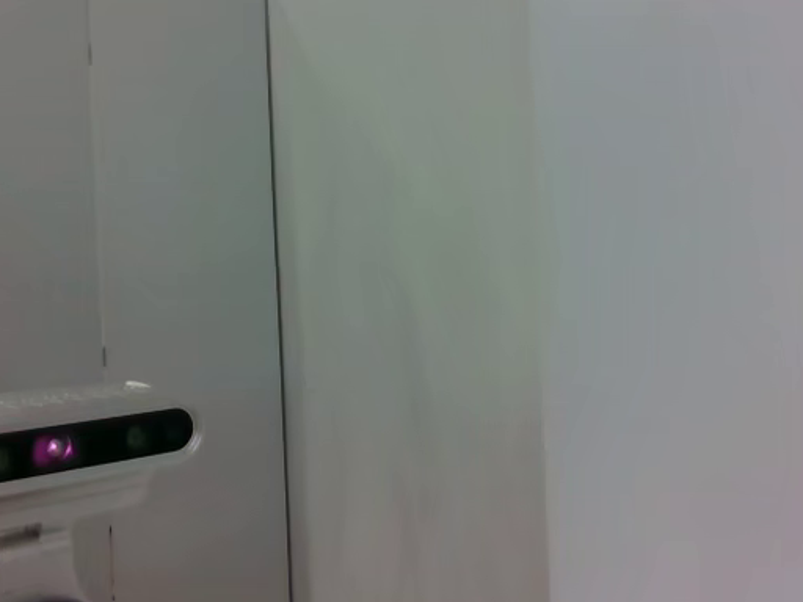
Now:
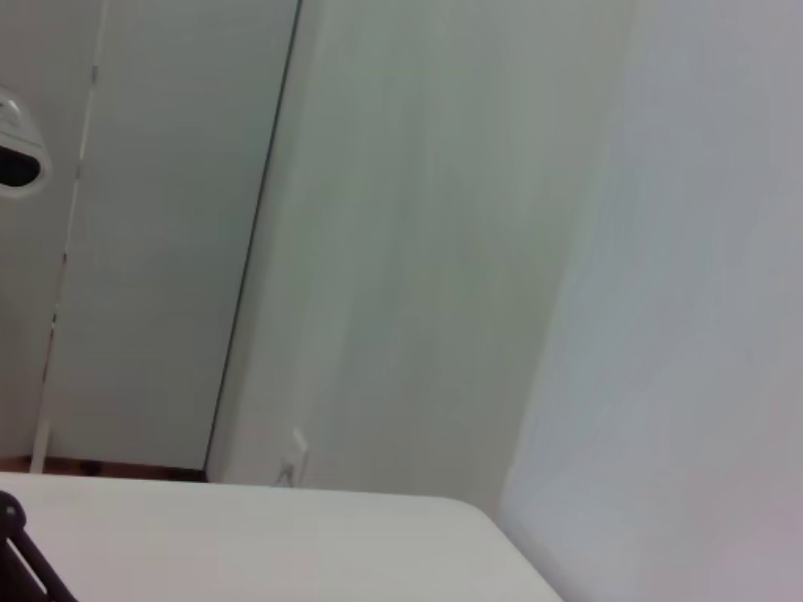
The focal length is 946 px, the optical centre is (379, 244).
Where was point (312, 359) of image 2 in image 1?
[367, 589]
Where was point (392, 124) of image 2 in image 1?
[380, 345]
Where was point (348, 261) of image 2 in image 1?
[375, 482]
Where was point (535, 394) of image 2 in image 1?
[561, 587]
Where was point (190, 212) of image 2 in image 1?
[222, 469]
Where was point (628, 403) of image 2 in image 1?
[636, 582]
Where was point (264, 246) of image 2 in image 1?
[299, 483]
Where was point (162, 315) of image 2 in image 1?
[217, 578]
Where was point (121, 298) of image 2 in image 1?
[175, 571]
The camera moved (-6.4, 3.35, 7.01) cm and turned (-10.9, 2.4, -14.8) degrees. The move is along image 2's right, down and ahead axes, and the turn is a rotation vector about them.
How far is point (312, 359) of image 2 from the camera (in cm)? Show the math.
Match in image 1: (367, 589)
Lens distortion: small
Without the rotation = (367, 589) rotated by (10.9, -2.4, 14.8) degrees = (268, 380)
Shift in x = 268 − 312 = -44 px
Pixels from centre = 268 − 379 = -111 px
Depth = (focal length × move right − pixels from centre × move ahead) ÷ shift = (946 × (-6.4) − (-111) × 7.01) ÷ (-44) = (-6054.4 − (-778.11)) ÷ (-44) = -5276.29 ÷ (-44) = 119.9 cm
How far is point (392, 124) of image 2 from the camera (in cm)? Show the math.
Match in image 1: (380, 345)
Lens distortion: small
Without the rotation = (380, 345) rotated by (10.9, -2.4, 14.8) degrees = (338, 158)
Shift in x = 338 − 392 = -54 px
Pixels from centre = 338 − 379 = -41 px
Depth = (focal length × move right − pixels from centre × move ahead) ÷ shift = (946 × (-6.4) − (-41) × 7.01) ÷ (-54) = (-6054.4 − (-287.41)) ÷ (-54) = -5766.99 ÷ (-54) = 106.8 cm
